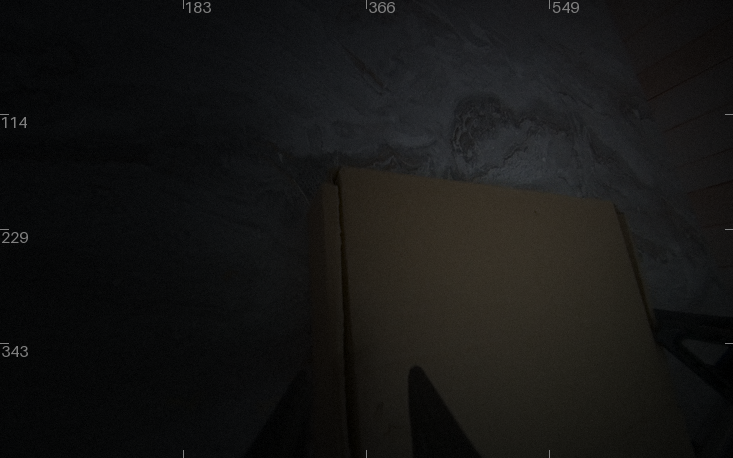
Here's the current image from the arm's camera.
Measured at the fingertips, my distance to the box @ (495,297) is 111 mm.
